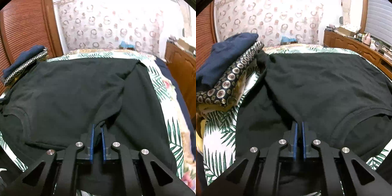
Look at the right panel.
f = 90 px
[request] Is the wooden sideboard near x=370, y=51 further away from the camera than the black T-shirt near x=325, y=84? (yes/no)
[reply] yes
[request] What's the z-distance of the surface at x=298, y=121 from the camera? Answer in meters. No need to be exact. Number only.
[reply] 0.12
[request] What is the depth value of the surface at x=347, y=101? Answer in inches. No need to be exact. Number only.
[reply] 6
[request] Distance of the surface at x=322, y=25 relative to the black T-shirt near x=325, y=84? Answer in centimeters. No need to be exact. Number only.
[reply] 228
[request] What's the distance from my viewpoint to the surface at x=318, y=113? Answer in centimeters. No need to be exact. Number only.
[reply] 14
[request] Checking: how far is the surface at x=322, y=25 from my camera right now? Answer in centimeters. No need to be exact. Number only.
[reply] 162
